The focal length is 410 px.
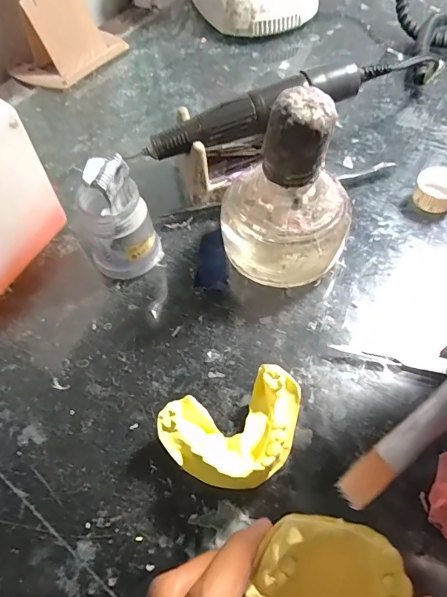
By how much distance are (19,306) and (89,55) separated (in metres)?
0.279

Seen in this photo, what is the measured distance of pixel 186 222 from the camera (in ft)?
0.965

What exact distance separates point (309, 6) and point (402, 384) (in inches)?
15.00

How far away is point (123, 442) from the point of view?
0.212 m

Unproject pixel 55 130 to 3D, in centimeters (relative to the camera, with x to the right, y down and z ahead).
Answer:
(-14.2, -14.0, 36.0)

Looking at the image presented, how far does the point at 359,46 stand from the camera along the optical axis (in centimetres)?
40.8

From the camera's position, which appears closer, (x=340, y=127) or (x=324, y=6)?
(x=340, y=127)

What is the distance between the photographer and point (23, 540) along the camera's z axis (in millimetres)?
190

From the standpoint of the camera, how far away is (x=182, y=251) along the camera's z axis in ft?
0.931

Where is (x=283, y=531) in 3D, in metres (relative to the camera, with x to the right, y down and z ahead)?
(0.021, 0.083, 0.142)

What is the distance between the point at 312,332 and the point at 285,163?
95 mm

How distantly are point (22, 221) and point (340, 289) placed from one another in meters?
0.198

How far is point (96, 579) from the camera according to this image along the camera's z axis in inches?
7.11

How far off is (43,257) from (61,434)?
0.128 metres

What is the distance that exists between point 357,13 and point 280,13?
0.317 ft

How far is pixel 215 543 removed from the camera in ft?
0.602

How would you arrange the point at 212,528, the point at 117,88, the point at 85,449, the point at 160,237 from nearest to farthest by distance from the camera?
the point at 212,528, the point at 85,449, the point at 160,237, the point at 117,88

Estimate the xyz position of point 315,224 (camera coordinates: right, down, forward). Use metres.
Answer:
(0.050, -0.040, 0.229)

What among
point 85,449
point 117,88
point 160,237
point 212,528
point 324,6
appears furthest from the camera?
point 324,6

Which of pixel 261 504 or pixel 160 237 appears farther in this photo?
pixel 160 237

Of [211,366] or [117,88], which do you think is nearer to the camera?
[211,366]

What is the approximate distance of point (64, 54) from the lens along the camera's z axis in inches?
15.55

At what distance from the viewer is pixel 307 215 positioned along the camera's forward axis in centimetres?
22.9
